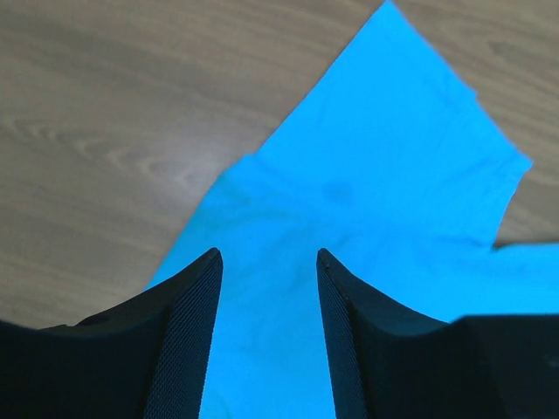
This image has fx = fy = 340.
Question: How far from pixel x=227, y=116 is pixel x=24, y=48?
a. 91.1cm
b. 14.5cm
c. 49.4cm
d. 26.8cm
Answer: b.

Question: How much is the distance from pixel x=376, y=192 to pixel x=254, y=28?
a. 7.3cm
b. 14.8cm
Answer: b.

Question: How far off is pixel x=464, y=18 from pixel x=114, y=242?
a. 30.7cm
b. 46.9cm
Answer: a.

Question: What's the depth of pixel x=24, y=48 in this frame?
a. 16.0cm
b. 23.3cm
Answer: b.

